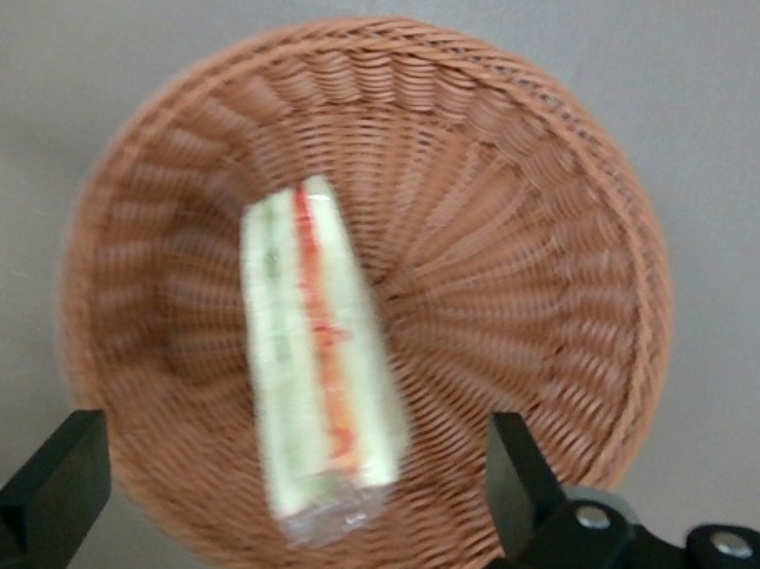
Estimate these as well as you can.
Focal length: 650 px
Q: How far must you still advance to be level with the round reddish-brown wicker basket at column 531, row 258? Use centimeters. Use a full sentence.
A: The round reddish-brown wicker basket at column 531, row 258 lies ahead of the gripper tips, along the gripper axis, by 18 centimeters.
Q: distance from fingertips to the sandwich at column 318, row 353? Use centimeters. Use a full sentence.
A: The straight-line distance between the gripper tips and the sandwich at column 318, row 353 is 11 centimeters.
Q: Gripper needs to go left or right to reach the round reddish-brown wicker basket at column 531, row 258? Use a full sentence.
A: Measured against the claw, the round reddish-brown wicker basket at column 531, row 258 lies right.
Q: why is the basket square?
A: it's not square, it's round
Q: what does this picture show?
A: a wrapped sandwich-like item with a reddish filling lies in a round brown wicker basket, with dark gripper fingers at the bottom edge.
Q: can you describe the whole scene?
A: a round, reddish-brown woven basket sits on a plain grey surface, seen from above. inside it, left of the middle, is a pale item in clear wrapping that looks like a sandwich, with a red-orange stripe along it. two black gripper fingers poke in from the lower left and lower right.
